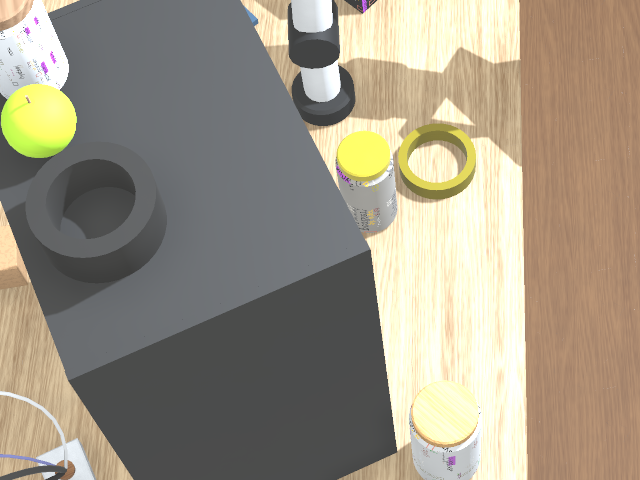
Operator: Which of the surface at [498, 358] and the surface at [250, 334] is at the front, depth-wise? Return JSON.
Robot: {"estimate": "surface at [250, 334]"}
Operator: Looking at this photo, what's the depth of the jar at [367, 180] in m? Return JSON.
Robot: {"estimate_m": 1.68}
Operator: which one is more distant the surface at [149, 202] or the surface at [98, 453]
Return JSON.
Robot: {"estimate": "surface at [98, 453]"}
